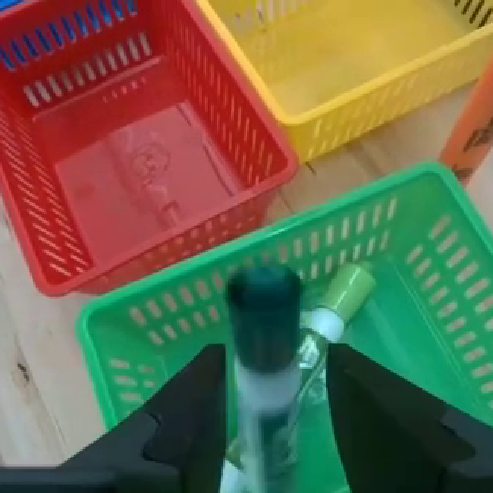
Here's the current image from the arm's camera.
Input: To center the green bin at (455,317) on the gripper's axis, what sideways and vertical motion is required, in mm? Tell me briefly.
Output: The gripper should go 84 millimeters right and 33 millimeters down.
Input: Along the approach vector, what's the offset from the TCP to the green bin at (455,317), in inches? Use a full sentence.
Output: Only counting the approach direction, the green bin at (455,317) is forward of the fingertip plane by 3.5 inches.
